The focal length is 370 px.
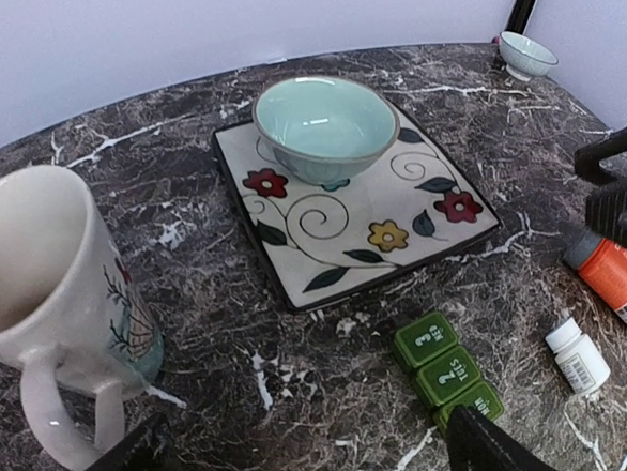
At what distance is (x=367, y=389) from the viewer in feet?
0.749

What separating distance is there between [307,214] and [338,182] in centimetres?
4.8

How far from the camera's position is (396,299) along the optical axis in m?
0.271

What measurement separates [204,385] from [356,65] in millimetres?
450

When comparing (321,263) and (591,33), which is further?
(591,33)

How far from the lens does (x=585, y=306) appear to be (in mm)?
274

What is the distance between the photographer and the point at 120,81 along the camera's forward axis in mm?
416

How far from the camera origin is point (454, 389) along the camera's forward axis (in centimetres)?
20.7

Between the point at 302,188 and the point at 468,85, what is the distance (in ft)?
1.143

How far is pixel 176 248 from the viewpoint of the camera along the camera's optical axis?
283 millimetres

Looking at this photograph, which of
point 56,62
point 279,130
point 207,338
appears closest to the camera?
point 207,338

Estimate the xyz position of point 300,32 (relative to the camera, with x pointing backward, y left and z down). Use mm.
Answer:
(-491, 19, -302)

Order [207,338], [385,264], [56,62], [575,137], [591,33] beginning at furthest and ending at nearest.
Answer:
[591,33] > [575,137] > [56,62] > [385,264] > [207,338]

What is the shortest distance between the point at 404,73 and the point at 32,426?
546 millimetres

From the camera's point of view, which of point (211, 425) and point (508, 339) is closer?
point (211, 425)

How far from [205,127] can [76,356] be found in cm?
29.9

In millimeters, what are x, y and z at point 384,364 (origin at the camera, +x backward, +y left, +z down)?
(-239, -49, 88)

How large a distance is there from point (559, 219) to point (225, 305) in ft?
1.132

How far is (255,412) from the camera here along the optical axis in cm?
21.4

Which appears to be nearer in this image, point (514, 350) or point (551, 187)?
point (514, 350)

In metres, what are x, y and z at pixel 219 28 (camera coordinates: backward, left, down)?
(-0.430, 0.125, -0.279)

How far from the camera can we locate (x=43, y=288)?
0.163m

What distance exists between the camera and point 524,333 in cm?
25.7
